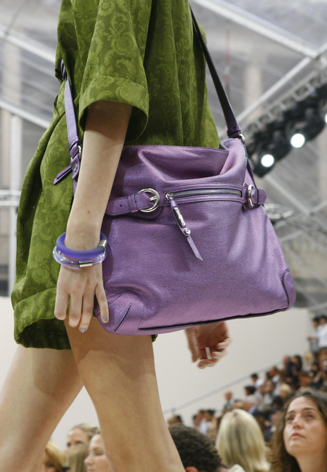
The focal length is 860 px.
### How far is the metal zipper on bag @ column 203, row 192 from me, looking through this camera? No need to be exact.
163cm

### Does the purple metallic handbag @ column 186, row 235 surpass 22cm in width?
yes

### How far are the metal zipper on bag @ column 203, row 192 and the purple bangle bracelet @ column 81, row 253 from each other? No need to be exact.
27cm

